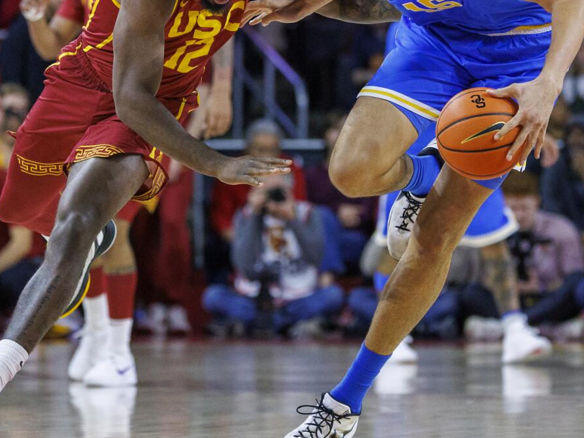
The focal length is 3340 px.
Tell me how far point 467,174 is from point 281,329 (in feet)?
41.0

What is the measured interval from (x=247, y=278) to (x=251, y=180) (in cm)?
1274

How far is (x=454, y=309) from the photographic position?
66.9 feet

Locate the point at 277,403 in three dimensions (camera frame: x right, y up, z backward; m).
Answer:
(-0.05, -0.64, -11.66)

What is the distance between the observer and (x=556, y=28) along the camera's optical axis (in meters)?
8.04

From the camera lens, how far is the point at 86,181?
952cm

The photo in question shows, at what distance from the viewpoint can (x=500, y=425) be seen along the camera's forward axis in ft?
32.7

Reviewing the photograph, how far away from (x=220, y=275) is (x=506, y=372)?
7853mm

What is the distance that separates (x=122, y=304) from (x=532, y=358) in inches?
119

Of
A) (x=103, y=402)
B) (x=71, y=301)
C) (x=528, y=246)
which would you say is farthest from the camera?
(x=528, y=246)

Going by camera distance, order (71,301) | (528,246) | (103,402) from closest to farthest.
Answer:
(71,301), (103,402), (528,246)

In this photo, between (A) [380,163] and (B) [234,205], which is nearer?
(A) [380,163]

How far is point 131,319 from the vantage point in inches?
545

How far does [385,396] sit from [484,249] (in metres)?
5.17

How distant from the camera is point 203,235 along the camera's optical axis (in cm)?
2260

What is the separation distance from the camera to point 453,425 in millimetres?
10005

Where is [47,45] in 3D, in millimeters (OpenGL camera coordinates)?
(-982, 699, -13421)

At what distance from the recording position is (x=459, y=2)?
9.22m

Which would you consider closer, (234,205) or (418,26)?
(418,26)

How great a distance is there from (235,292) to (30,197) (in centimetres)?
1064

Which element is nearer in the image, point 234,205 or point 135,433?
point 135,433

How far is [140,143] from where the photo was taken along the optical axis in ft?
32.1

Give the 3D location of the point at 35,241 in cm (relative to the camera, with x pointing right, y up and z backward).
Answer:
(-163, -14, -2122)
